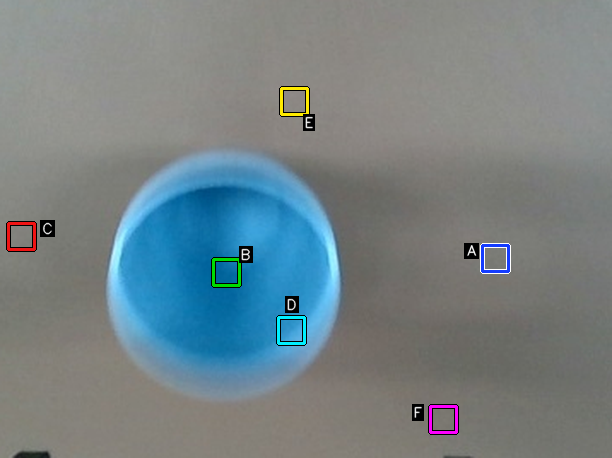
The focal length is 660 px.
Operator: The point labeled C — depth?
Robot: Around 31.1 cm.
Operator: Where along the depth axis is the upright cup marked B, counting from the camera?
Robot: Maybe 31.8 cm.
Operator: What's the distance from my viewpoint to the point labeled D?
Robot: Approximately 27.3 cm.
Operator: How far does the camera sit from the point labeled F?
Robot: It's 34.8 cm away.
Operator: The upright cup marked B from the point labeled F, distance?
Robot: About 13.9 cm, straight-line.
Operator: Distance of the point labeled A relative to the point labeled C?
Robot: 22.9 cm
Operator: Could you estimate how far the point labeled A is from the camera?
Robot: The camera is 32.9 cm from the point labeled A.
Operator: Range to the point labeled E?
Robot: Approximately 30.5 cm.
